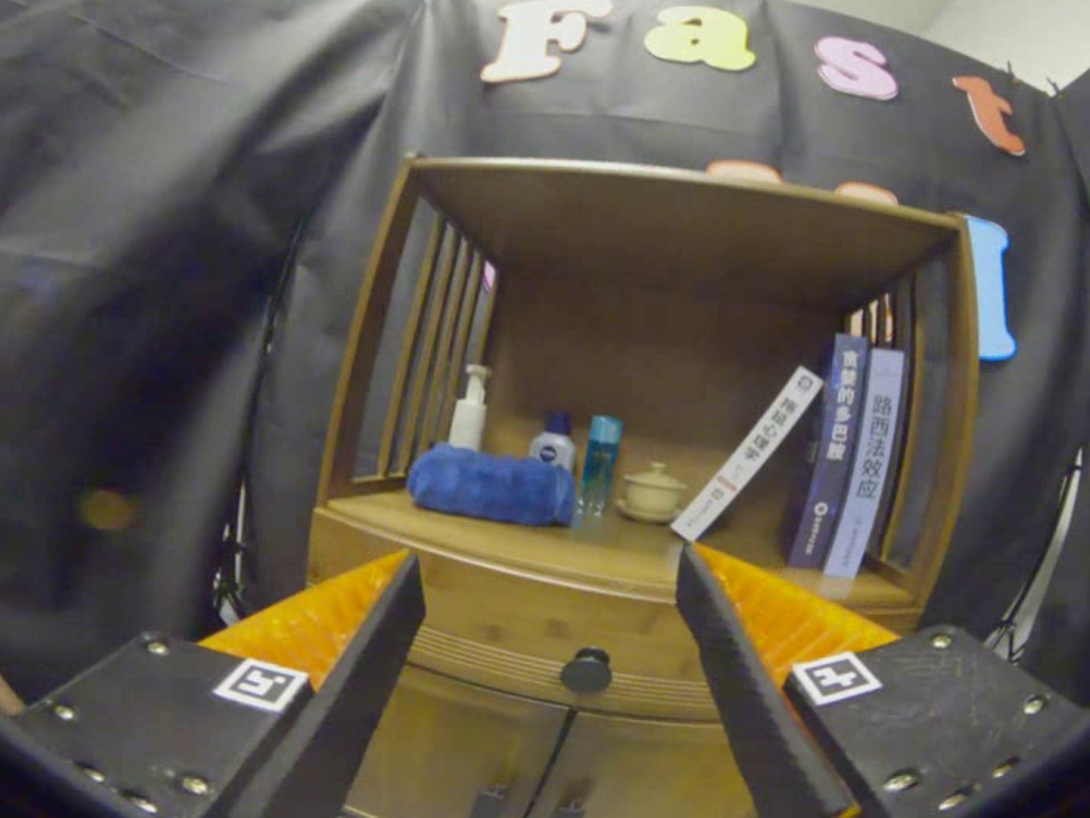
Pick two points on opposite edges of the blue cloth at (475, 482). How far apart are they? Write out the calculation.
True size ~ 16.6 cm
Edges: (410, 471), (574, 500)
Apparent size = sqrt((574 - 410)**2 + (500 - 471)**2) = 167 px
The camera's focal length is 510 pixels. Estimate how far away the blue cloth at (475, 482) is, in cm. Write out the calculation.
Depth = focal length * true size / apparent size = 510 * 16.6 / 167 = 50.7 cm
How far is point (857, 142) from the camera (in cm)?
79.5
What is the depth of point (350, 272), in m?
0.786
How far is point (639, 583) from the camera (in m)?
0.358
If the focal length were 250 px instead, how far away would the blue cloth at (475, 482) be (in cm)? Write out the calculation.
Depth = focal length * true size / apparent size = 250 * 16.6 / 167 = 24.9 cm
